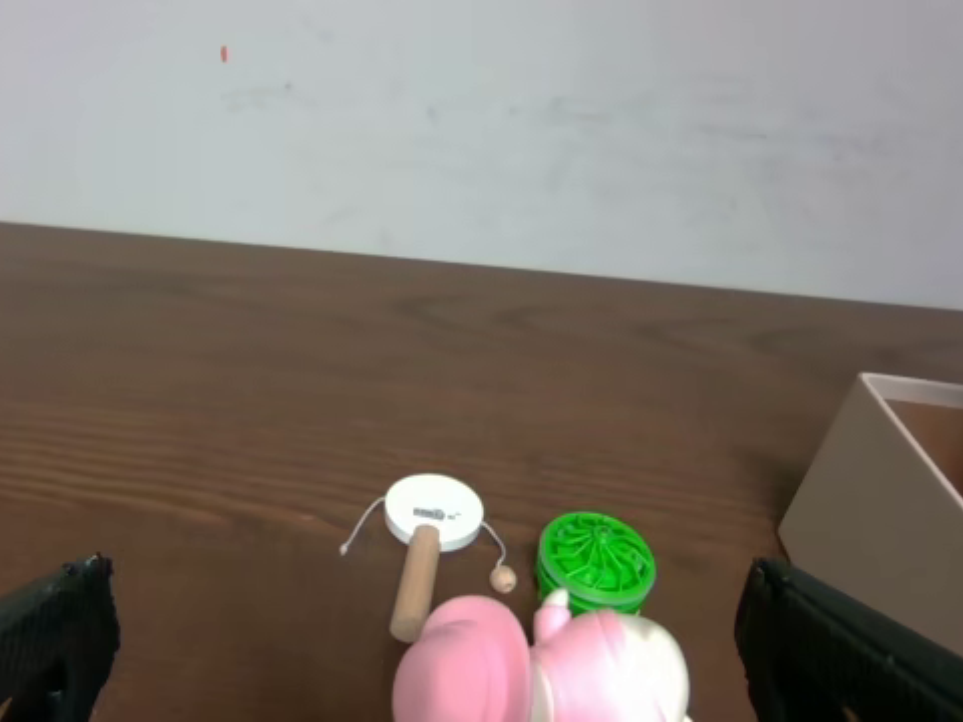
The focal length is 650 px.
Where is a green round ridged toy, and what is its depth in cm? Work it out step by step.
Pixel: (594, 554)
Endpoints: (538, 562), (653, 562)
Size in pixels = 653 − 538 = 115 px
Actual size ≈ 5.2 cm
Distance = focal length × actual size / size in pixels = 650 × 5.2 / 115 = 29.4 cm
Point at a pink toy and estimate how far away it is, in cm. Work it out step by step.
Pixel: (598, 672)
Endpoints: (406, 655), (681, 655)
Size in pixels = 681 − 406 = 275 px
Actual size ≈ 9.9 cm
Distance = focal length × actual size / size in pixels = 650 × 9.9 / 275 = 23.4 cm
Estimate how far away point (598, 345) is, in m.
0.50
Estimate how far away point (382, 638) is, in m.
0.28
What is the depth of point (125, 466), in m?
0.35
